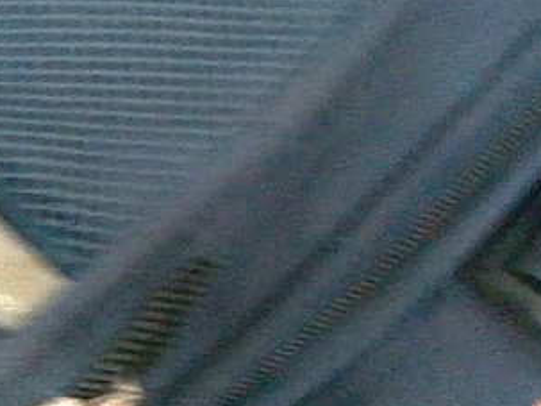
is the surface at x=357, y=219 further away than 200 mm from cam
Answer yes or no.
no
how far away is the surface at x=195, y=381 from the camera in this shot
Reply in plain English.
The depth is 96 mm.
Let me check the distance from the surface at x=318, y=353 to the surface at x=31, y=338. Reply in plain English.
Around 41 mm, point to point.
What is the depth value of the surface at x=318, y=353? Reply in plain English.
Roughly 101 mm.
